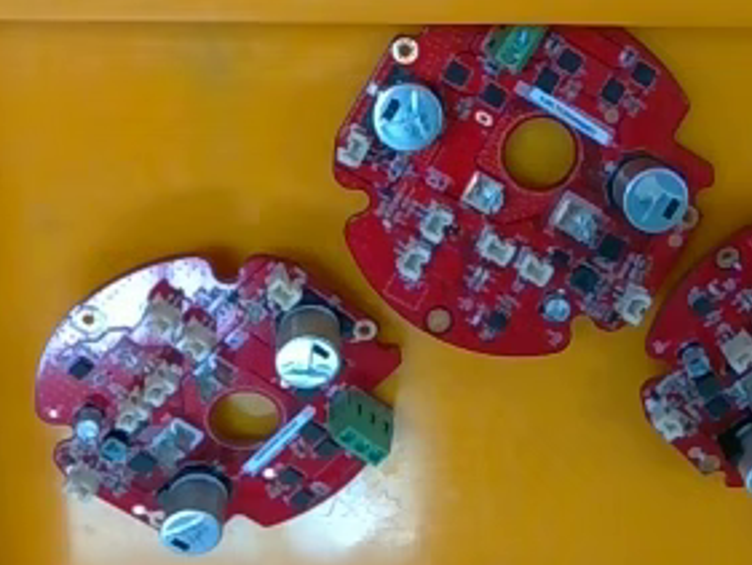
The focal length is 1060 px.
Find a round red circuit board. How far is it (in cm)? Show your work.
Pixel: (271, 389)
Edge pixels: (56, 454), (376, 332)
Apparent size = sqrt((376 - 56)**2 + (454 - 332)**2) = 342 px
True size ~ 9.2 cm
Distance = focal length * true size / apparent size = 1060 * 9.2 / 342 = 28.5 cm
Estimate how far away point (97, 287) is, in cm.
26.5
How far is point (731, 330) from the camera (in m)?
0.278
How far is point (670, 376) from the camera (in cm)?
28.2
